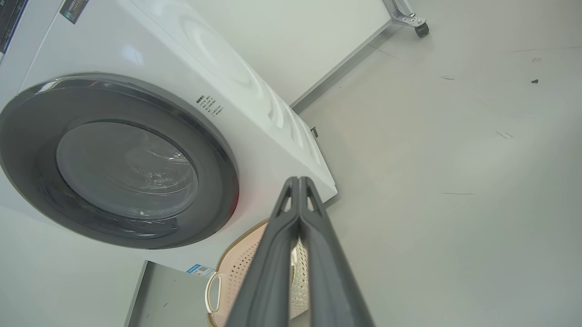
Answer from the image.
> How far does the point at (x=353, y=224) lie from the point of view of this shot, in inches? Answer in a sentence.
The camera sees the point at (x=353, y=224) at a depth of 23.5 in.
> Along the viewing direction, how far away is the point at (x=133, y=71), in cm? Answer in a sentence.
Measured from the camera, the point at (x=133, y=71) is 38.0 cm away.
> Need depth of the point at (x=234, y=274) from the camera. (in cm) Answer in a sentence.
The estimated depth of the point at (x=234, y=274) from the camera is 66.7 cm.
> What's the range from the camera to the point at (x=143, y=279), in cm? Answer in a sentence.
The range from the camera to the point at (x=143, y=279) is 134.6 cm.
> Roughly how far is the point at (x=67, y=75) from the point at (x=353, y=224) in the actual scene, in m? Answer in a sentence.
The distance from the point at (x=67, y=75) to the point at (x=353, y=224) is 0.662 m.
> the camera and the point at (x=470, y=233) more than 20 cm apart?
Yes.
